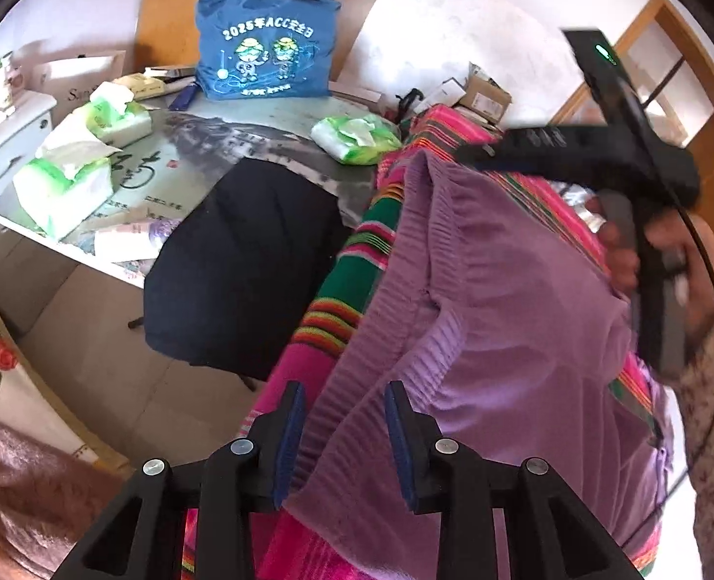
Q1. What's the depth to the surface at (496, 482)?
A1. Looks like 2.4in.

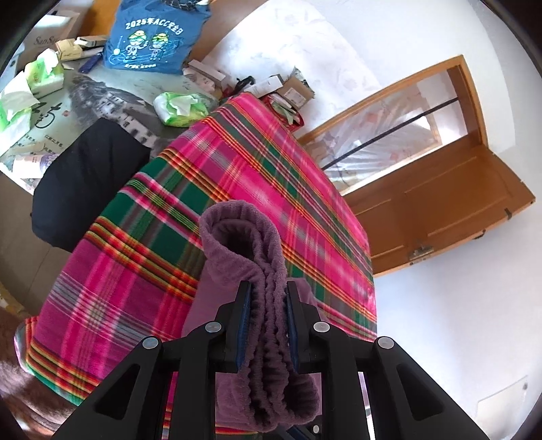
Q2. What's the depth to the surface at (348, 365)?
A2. Looks like 2.2in.

